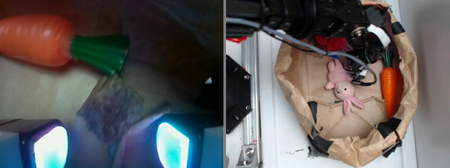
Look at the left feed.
**Question:** Determine the distance from the orange carrot seen at column 35, row 39 to the spot at pixel column 125, row 123. Give it in inches.
**Answer:** Approx. 2.5 inches.

**Question:** Could you estimate how far the orange carrot seen at column 35, row 39 is from the camera? Give it in inches.
**Answer:** Approx. 2.3 inches.

**Question:** What is the depth value of the spot at pixel column 93, row 141? Give it in inches.
**Answer:** Approx. 2.8 inches.

